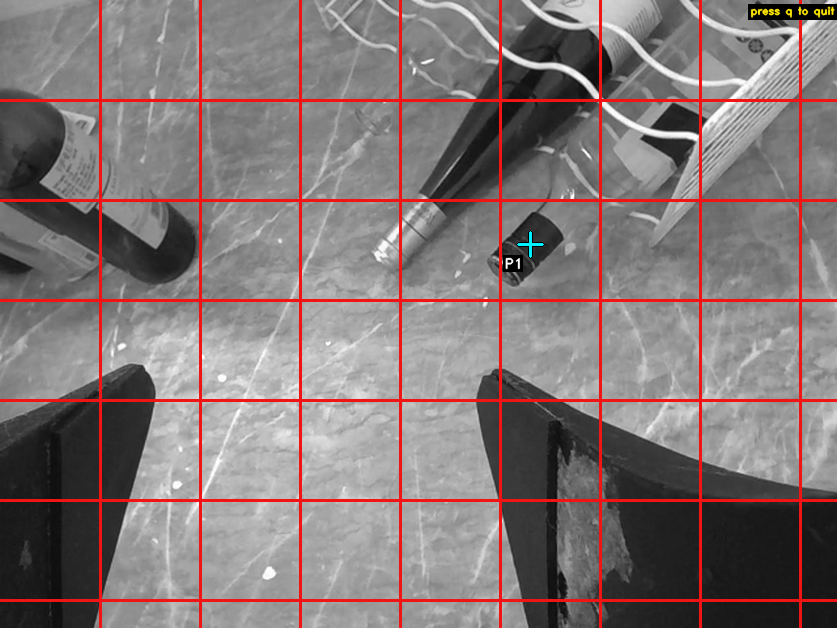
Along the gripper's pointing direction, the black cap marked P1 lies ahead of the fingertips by 20.2cm.
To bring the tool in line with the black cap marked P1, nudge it right.
